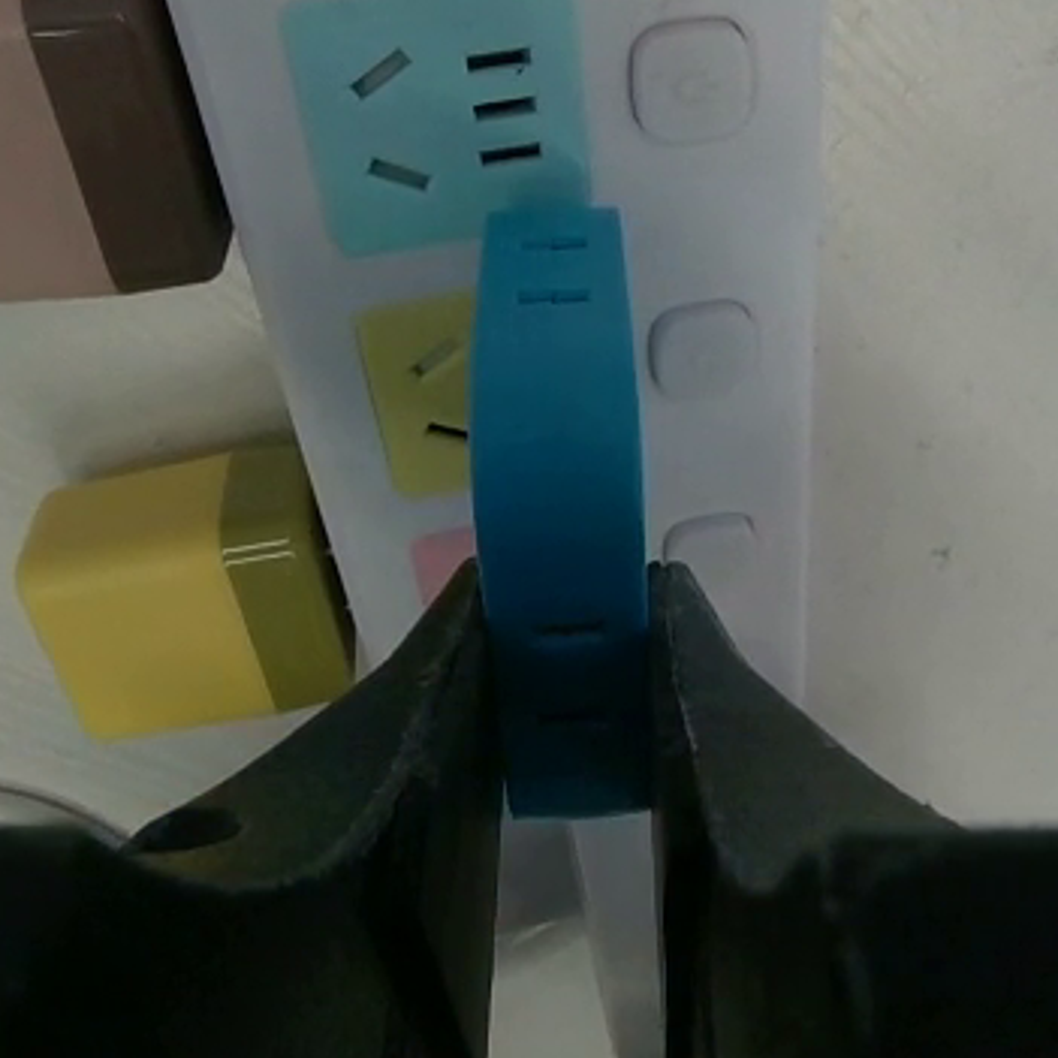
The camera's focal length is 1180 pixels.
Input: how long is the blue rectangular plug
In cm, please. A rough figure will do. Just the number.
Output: 7
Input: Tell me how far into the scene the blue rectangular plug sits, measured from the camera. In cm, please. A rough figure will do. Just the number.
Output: 12
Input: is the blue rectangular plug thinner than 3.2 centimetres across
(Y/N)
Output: Y.
